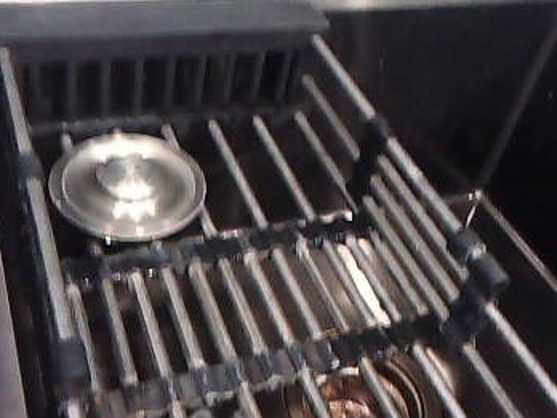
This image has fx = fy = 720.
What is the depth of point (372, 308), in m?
0.398
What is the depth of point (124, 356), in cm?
33.7
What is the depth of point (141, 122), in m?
0.468
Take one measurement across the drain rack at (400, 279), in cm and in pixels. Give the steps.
Real size ≈ 19.7 cm
Edges: (48, 315), (476, 237)
Size in the image = √((476 - 48)² + (315 - 237)²) = 435 px
